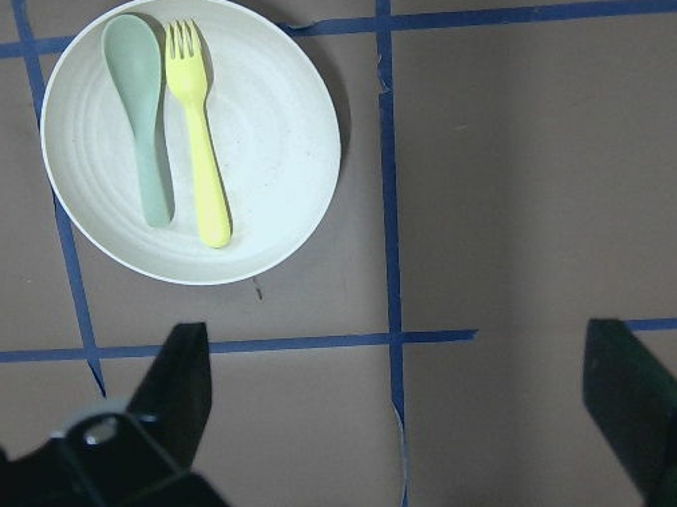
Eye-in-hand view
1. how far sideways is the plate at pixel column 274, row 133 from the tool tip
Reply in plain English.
My estimate is 0.070 m left.
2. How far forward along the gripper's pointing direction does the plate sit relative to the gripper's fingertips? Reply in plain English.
Roughly 0.282 m.
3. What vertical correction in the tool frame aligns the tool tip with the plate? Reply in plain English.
Go 0.016 m up.
